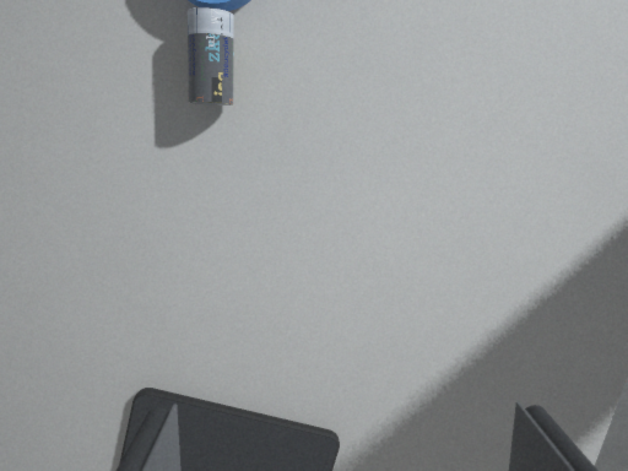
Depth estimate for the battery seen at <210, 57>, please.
about 26.3 cm

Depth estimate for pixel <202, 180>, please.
about 30.3 cm

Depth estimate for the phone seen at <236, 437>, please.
about 33.3 cm

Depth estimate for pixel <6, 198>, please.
about 30.4 cm

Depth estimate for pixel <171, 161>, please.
about 30.0 cm

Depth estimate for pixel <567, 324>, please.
about 32.7 cm

